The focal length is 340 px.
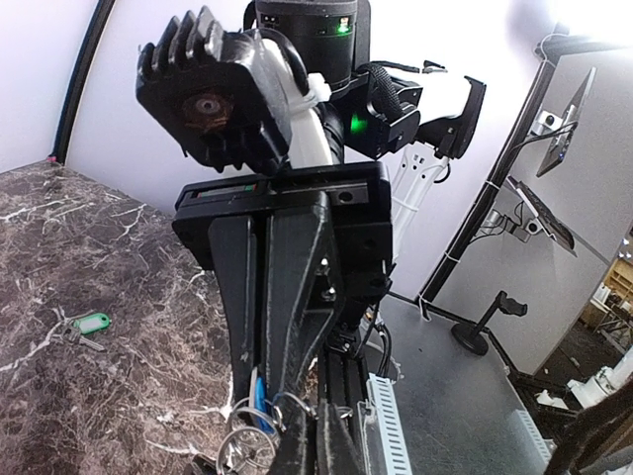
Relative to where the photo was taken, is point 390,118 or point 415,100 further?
point 415,100

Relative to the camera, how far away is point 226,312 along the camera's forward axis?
12.0cm

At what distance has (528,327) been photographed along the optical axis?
1092 millimetres

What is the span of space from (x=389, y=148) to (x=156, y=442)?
32.7 cm

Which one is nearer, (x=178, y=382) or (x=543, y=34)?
(x=178, y=382)

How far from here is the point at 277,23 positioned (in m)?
0.147

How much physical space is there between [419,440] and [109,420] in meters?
0.388

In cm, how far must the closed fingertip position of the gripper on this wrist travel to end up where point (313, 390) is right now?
36.1

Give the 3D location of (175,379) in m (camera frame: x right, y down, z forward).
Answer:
(-0.149, 0.157, 0.339)

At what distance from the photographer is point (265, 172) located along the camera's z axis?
138 millimetres

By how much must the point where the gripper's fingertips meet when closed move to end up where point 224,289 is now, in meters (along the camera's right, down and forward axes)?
(-0.034, -0.035, 0.032)

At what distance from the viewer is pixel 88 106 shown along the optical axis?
67.8cm

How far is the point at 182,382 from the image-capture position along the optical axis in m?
0.341

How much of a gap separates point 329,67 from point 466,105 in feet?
1.023

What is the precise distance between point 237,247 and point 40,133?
81.1 cm

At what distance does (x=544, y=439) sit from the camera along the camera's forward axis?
48.5 cm

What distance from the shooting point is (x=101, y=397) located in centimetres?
26.8

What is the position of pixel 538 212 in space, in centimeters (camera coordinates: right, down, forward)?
(49.2, -5.8, 61.1)

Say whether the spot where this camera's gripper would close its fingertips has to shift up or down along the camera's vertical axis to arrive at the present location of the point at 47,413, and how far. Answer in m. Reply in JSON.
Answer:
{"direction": "down", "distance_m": 0.105}

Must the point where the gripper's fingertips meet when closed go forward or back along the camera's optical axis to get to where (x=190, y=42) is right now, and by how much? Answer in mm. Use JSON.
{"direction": "back", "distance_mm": 24}

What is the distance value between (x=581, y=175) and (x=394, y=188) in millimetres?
904

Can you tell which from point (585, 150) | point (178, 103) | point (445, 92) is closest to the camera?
point (178, 103)

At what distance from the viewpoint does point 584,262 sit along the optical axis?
100.8 cm

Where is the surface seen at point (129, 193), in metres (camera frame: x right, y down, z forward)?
(-0.444, -0.113, 0.756)

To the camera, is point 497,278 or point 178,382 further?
point 497,278

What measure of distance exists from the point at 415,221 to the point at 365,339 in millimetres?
364

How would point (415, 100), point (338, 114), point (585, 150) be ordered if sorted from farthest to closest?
point (585, 150), point (415, 100), point (338, 114)
